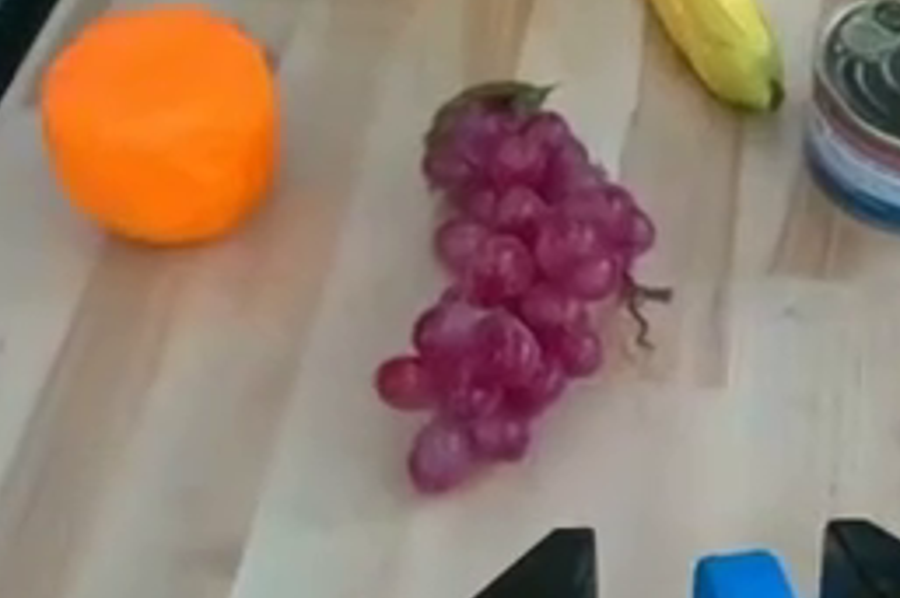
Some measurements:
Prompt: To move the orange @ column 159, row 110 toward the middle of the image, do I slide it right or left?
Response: right

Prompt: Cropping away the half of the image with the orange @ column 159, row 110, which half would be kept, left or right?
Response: right

